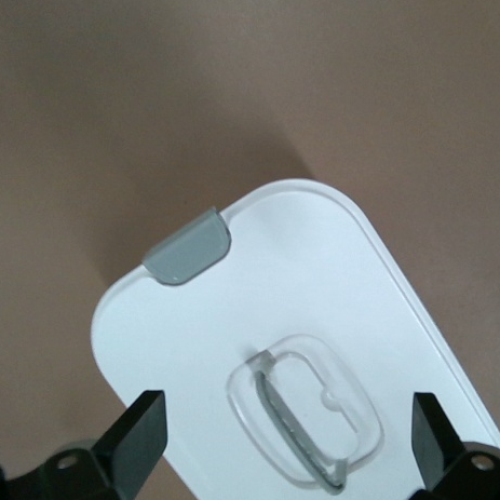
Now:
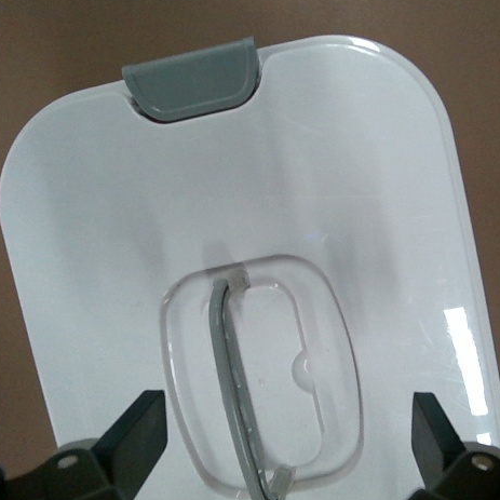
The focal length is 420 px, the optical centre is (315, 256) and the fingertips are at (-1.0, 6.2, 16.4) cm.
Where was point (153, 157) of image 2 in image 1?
[184, 307]
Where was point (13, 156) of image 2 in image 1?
[95, 337]
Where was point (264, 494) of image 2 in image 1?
[329, 483]
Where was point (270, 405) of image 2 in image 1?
[317, 427]
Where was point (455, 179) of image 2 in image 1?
[382, 254]
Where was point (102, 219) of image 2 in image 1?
[168, 355]
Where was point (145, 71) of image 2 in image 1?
[157, 259]
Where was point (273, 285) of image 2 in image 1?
[289, 356]
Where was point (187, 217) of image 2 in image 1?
[220, 335]
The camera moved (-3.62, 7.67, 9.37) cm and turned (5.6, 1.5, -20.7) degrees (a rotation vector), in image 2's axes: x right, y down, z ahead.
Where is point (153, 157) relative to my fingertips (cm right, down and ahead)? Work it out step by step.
In image 1: (184, 307)
Lens distortion: small
With the camera's turn undone = (184, 307) rotated by (-5.6, -1.5, 20.7) degrees = (153, 296)
Shift in y = 296 - 157 = 139 px
Pixels from centre = 296 - 256 = 40 px
Depth = (focal length * move down - pixels from centre * move ahead) / shift = (420 * 7.67 - 40 * 9.37) / 139 = (3221.4 - 374.8) / 139 = 2846.6 / 139 = 20.5 cm
Right of the camera = (x - centre x) * depth / focal length = (153 - 315) * 20.5 / 420 = -7.9 cm
Down from the camera = (y - centre y) * depth / focal length = (157 - 256) * 20.5 / 420 = -4.8 cm
From the fingertips = (right, down, depth) - fingertips = (-7.9, -4.8, 20.5) - (-1.0, 6.2, 16.4) = (-6.9, -11.0, 4.1) cm
Between the fingers? no
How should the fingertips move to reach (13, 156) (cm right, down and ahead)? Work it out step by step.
In image 1: (95, 337)
Lens distortion: small
With the camera's turn undone = (95, 337) rotated by (-5.6, -1.5, 20.7) degrees = (55, 293)
Shift in y = 293 - 156 = 137 px
Pixels from centre = 293 - 256 = 37 px
Depth = (focal length * move down - pixels from centre * move ahead) / shift = (420 * 7.67 - 37 * 9.37) / 137 = (3221.4 - 346.69) / 137 = 2874.71 / 137 = 21.0 cm
Right of the camera: about -15.3 cm
Down from the camera: about -5.1 cm
From the fingertips = (right, down, depth) - fingertips = (-15.3, -5.1, 21.0) - (-1.0, 6.2, 16.4) = (-14.3, -11.3, 4.6) cm
Between the fingers? no
